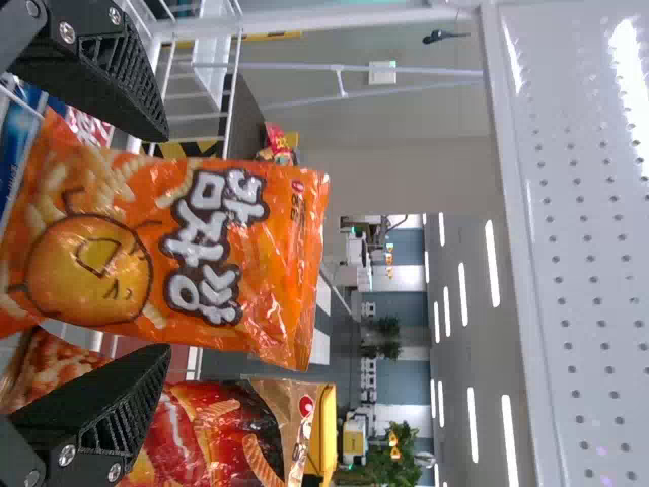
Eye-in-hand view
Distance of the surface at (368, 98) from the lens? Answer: 1.70 m
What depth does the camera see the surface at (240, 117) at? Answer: 1.19 m
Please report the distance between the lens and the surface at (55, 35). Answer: 0.10 m
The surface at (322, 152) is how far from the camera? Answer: 1.71 m
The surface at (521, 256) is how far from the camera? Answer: 0.31 m
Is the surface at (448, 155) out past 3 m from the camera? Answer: no
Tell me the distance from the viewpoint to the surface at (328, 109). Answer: 1.72 m
